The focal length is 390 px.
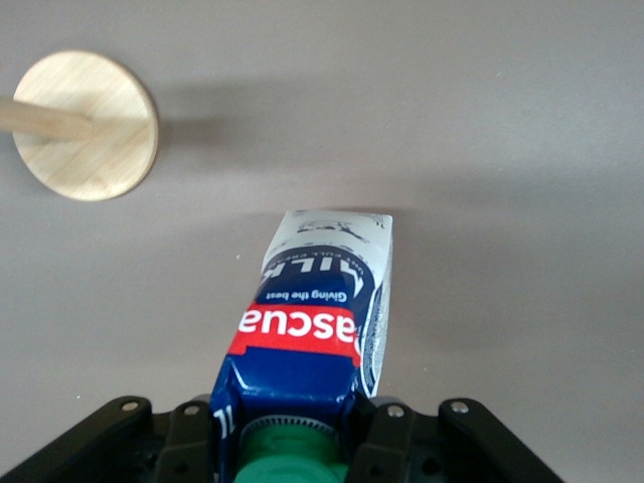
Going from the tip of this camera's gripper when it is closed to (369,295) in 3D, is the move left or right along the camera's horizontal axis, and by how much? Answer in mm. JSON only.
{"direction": "right", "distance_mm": 29}

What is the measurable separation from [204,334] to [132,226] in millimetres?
123

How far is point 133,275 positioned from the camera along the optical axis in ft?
1.22

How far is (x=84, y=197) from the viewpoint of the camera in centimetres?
34.8

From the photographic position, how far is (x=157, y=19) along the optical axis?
1.075 feet

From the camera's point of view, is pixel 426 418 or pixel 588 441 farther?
pixel 588 441

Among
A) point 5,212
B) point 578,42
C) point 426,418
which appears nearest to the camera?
point 426,418

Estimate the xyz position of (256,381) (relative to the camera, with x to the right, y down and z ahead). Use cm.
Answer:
(-2.1, 4.1, 11.6)

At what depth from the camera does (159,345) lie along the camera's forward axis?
384 mm

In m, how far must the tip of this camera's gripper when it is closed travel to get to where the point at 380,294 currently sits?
0.06

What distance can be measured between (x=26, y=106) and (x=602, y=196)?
0.46 meters

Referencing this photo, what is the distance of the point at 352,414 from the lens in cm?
11.9

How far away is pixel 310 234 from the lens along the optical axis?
0.21 m

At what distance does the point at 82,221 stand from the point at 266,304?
0.31 m

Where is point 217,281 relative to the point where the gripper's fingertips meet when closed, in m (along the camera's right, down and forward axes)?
(-0.091, -0.029, 0.205)

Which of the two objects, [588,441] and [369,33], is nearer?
[369,33]

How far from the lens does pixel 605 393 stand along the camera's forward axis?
38.0 cm

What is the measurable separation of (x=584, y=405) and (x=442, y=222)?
235mm

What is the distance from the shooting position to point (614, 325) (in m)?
0.37

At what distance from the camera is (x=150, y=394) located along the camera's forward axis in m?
0.40

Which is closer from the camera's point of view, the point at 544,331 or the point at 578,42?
the point at 578,42

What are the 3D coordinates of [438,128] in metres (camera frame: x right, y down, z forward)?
(0.098, -0.102, 0.338)

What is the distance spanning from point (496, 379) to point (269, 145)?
12.27 inches

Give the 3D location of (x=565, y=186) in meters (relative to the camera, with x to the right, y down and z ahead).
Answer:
(0.213, -0.053, 0.343)

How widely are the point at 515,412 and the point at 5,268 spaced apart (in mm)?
520

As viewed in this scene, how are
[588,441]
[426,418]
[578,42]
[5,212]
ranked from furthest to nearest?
[588,441] > [5,212] > [578,42] > [426,418]

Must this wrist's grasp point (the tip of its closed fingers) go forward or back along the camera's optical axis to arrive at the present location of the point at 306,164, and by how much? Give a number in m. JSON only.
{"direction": "forward", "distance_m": 0.182}
